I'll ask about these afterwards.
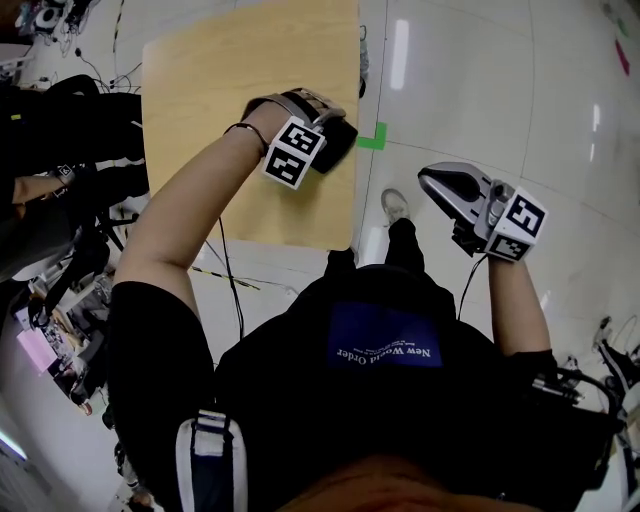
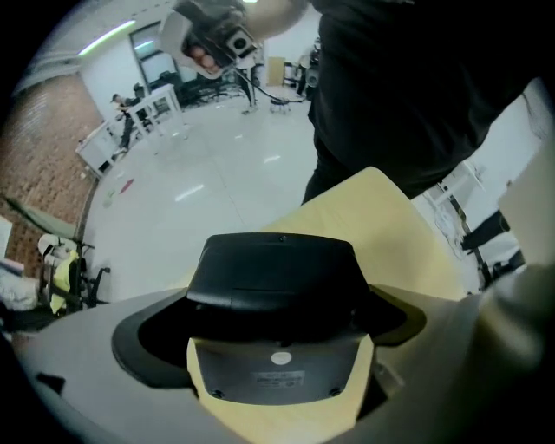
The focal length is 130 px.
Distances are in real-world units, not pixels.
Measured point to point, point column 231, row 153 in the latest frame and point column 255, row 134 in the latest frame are 0.46 m apart.
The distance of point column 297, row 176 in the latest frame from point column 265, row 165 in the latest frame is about 0.38 m.
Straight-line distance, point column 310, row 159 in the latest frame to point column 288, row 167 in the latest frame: 0.32 m.
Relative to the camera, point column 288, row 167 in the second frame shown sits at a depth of 1.42 m.
